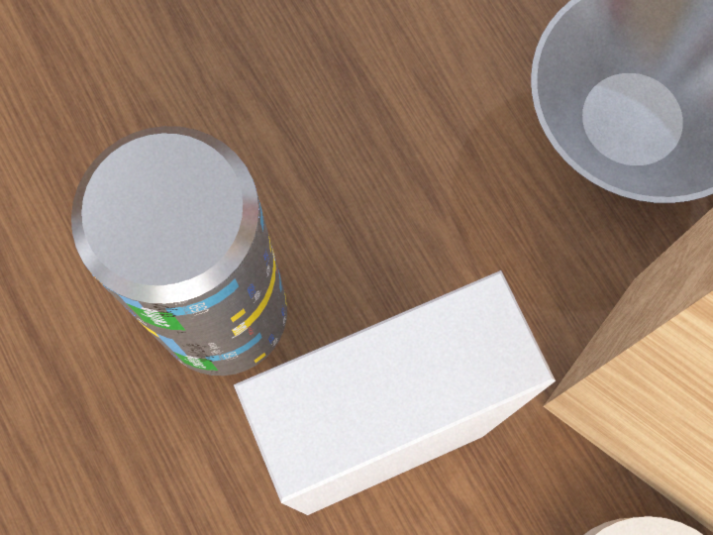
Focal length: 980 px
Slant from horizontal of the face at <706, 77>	51 degrees
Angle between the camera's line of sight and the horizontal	75 degrees
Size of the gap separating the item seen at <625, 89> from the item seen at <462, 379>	8.5cm
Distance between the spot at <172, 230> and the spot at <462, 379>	9.0cm
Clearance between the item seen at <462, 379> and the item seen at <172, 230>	3.0cm
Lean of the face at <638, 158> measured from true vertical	90 degrees
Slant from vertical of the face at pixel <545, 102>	38 degrees
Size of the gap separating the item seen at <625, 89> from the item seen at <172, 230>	11.8cm
